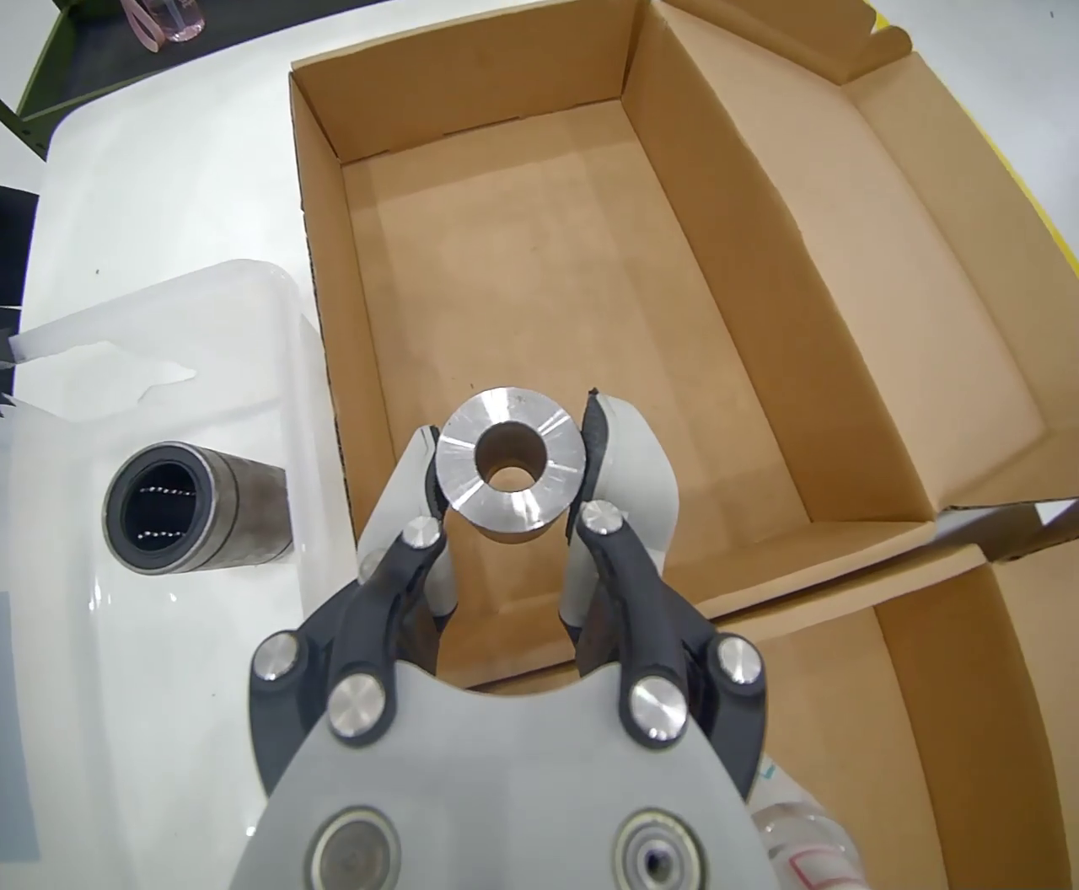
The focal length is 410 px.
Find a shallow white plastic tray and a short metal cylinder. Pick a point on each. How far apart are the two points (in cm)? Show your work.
Shallow white plastic tray: at (129, 780), depth ~ 17.8 cm
Short metal cylinder: at (181, 508), depth ~ 17.1 cm
Offset across the image ~ 15.6 cm
Depth offset = 17.8 - 17.1 = 0.7 cm
Total distance = sqrt(offset across the image**2 + depth offset**2) = sqrt(15.6**2 + 0.7**2) = 15.6 cm
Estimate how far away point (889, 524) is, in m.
0.15
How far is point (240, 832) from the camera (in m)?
0.17
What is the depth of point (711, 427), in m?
0.21
